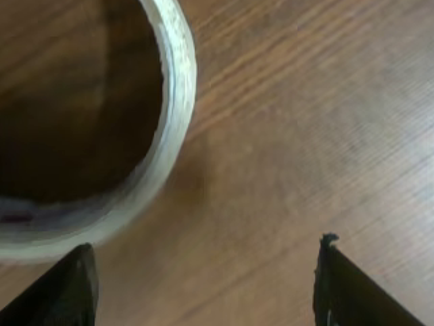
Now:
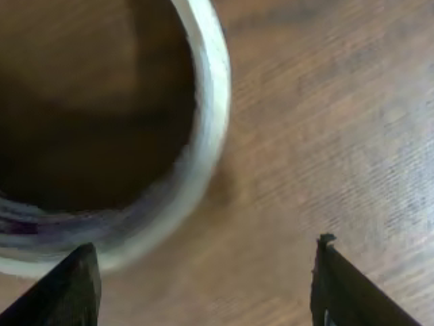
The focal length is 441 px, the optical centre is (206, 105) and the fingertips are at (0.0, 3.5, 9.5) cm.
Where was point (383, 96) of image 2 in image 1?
[315, 44]
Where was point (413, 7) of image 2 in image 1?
out of view
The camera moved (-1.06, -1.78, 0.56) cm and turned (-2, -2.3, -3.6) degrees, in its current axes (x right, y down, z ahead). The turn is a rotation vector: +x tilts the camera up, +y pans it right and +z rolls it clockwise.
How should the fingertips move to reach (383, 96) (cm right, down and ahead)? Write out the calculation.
Match in image 1: (315, 44)
Lens distortion: small
Corrected for the turn = (315, 44) rotated by (2, 2.3, 3.6) degrees = (339, 35)
Shift in y = 35 - 96 = -61 px
Pixels from centre = 35 - 105 = -70 px
Depth = (focal length · move down - pixels from centre · move ahead) / shift = (441 · (-1.78) - (-70) · 0.56) / (-61) = (-784.98 - (-39.2)) / (-61) = -745.78 / (-61) = 12.2 cm
Right of the camera = (x - centre x) · depth / focal length = (383 - 206) · 12.2 / 441 = 4.9 cm
Down from the camera = (y - centre y) · depth / focal length = (96 - 105) · 12.2 / 441 = -0.2 cm
Offset = (right, down, depth) - fingertips = (4.9, -0.2, 12.2) - (0.0, 3.5, 9.5) = (4.9, -3.7, 2.7) cm
Between the fingers? no
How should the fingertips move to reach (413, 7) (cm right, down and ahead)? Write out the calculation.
Match in image 1: out of view, so can't triangulate
Depth by eye ≈ 11.6 cm
Right of the camera = (x - centre x) · depth / focal length = (413 - 206) · 11.6 / 441 = 5.4 cm
Down from the camera = (y - centre y) · depth / focal length = (7 - 105) · 11.6 / 441 = -2.6 cm
Offset = (right, down, depth) - fingertips = (5.4, -2.6, 11.6) - (0.0, 3.5, 9.5) = (5.4, -6.1, 2.1) cm
Between the fingers? no
